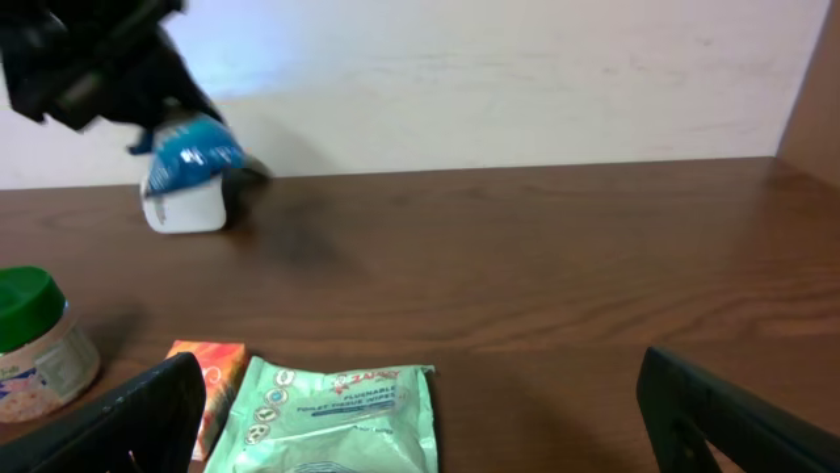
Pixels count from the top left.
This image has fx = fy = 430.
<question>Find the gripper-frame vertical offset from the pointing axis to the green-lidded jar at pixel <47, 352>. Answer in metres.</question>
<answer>Shift 0.106 metres down.</answer>
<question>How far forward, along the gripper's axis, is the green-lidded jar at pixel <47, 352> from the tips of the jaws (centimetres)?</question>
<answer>Roughly 13.6 centimetres ahead of the tips.</answer>
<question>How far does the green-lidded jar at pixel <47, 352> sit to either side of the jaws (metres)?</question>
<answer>Best guess: 0.232 metres to the left.</answer>
